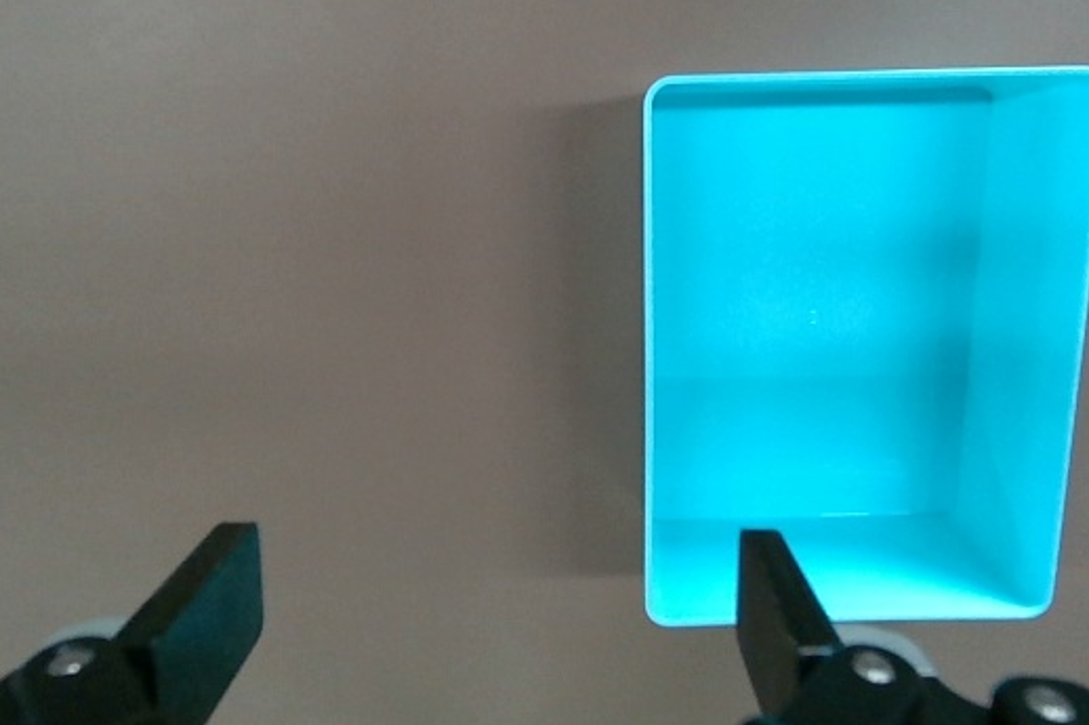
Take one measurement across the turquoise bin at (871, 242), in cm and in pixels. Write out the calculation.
Physical size ≈ 25.2 cm
Edges: (647, 347), (1082, 345)
Size in pixels = √((1082 − 647)² + (347 − 345)²) = 435 px
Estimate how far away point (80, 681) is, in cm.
10.1
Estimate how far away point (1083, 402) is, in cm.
55.2
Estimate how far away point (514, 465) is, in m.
0.566
